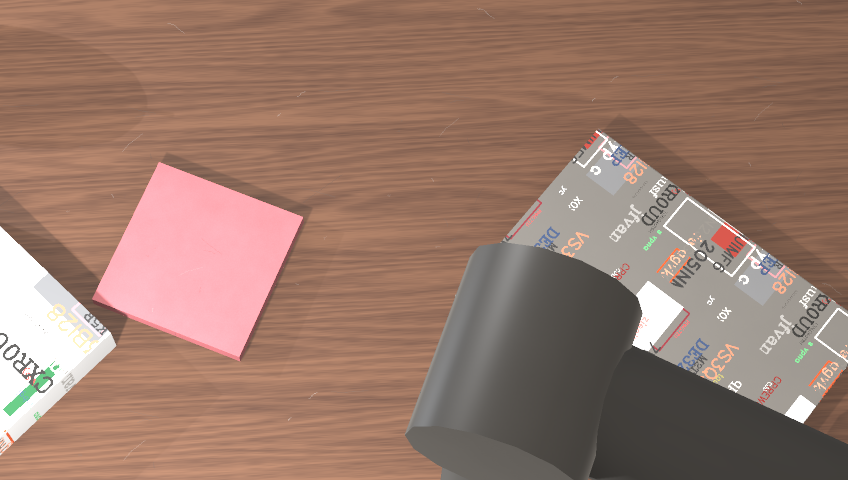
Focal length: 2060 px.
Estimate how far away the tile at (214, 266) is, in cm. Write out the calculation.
Physical span ≈ 10.9 cm
Endpoints: (125, 231), (272, 290)
Apparent span = √((272 - 125)² + (290 - 231)²) = 158 px
Depth = focal length · physical span / apparent span = 2060 · 10.9 / 158 = 142.1 cm
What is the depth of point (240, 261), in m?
1.40
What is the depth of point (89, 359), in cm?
136.4
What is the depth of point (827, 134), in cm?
144.6
